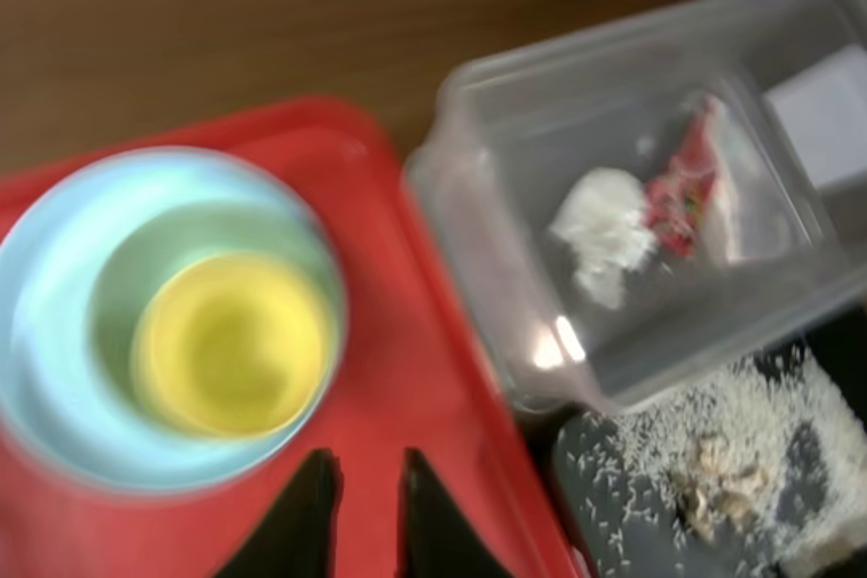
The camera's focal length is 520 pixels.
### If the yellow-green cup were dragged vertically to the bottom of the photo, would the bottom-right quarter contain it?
no

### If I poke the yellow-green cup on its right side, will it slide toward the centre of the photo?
no

